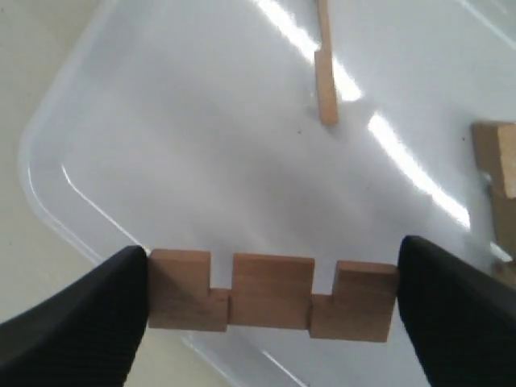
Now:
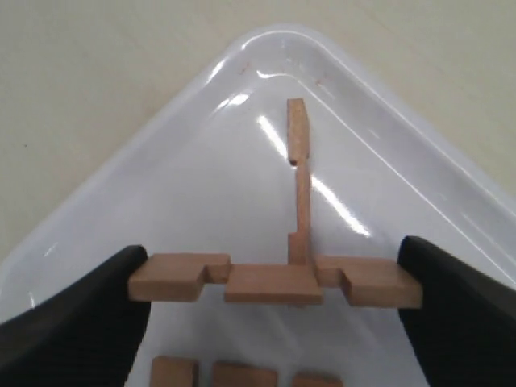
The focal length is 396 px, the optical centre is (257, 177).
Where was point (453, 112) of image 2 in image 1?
out of view
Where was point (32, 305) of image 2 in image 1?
[64, 179]
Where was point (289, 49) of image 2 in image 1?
out of view
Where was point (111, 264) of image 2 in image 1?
on the gripper
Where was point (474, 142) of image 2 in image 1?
out of view
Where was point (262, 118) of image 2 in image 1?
out of view
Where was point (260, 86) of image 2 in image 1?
out of view
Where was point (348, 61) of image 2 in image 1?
out of view
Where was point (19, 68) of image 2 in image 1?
out of view
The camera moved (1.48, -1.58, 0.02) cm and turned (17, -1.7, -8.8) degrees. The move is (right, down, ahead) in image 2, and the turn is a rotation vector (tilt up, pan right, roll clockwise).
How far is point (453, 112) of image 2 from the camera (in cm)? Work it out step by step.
In image 1: out of view, so can't triangulate
Depth by eye ~ 16.6 cm
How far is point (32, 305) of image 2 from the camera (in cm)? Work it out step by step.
In image 1: (64, 179)
Lens distortion: small
With the camera's turn undone = (64, 179) rotated by (-17, 1.7, 8.8) degrees = (65, 269)
Parallax in y = 269 - 305 = -36 px
Pixels from centre = 269 - 177 = 92 px
Depth = (focal length * move down - pixels from centre * move ahead) / parallax = (396 * (-1.58) - 92 * 0.02) / (-36) = (-625.68 - 1.84) / (-36) = -627.52 / (-36) = 17.4 cm
